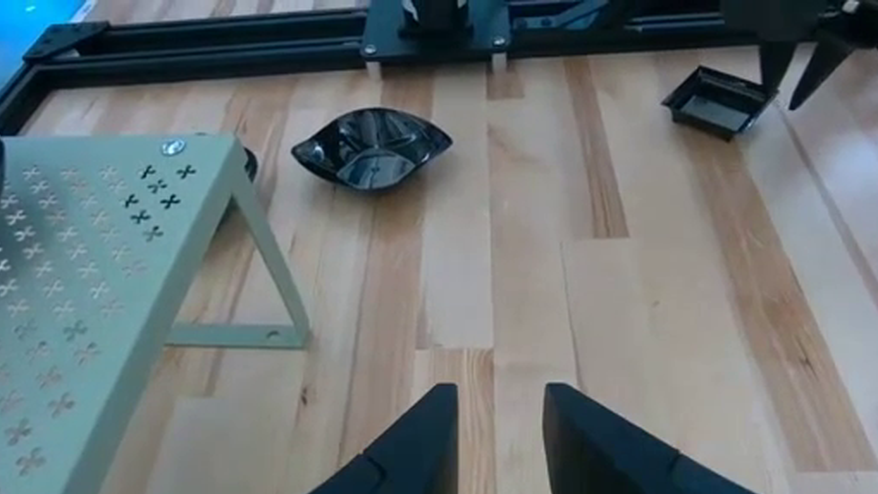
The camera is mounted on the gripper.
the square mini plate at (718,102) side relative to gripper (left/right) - right
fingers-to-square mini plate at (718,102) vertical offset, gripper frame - 6.4 centimetres up
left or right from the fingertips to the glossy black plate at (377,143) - left
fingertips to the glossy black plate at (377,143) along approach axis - 31.1 centimetres
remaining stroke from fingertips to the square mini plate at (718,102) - 34.4 centimetres
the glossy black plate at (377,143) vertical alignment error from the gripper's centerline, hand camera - 3.5 centimetres up
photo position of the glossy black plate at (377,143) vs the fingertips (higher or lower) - higher
